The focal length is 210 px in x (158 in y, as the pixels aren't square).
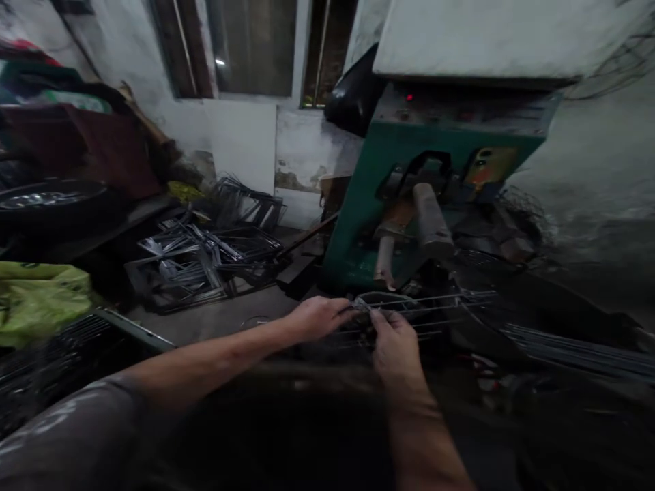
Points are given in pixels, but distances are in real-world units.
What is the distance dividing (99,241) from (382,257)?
1.135 m

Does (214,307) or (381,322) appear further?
(214,307)

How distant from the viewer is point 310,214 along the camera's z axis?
1527 millimetres

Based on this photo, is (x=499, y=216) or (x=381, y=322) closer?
(x=381, y=322)

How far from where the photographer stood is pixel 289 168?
1.292m

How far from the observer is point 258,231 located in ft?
4.510

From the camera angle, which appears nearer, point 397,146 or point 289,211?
point 397,146

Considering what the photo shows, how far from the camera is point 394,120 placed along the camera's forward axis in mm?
523

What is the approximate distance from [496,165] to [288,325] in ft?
2.075

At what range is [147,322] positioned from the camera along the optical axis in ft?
2.760

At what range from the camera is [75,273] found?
66.7 centimetres

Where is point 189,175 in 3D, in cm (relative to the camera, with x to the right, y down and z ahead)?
(-99.9, -67.8, 141.4)

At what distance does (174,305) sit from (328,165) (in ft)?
4.277

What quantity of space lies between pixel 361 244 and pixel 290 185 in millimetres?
865

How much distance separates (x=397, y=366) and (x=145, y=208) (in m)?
1.428

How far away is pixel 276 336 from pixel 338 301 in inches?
4.21

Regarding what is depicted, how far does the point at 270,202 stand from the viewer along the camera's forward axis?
4.495 ft

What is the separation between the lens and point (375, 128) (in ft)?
1.748

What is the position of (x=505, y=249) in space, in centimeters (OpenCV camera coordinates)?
(34.4, 0.9, 47.5)

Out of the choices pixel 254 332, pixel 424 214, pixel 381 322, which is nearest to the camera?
pixel 254 332

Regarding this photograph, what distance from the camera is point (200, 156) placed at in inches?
51.42

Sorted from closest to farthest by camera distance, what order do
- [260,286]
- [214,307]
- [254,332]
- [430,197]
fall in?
1. [254,332]
2. [430,197]
3. [214,307]
4. [260,286]

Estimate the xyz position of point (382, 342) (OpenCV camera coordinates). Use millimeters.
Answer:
(71, 171, 296)
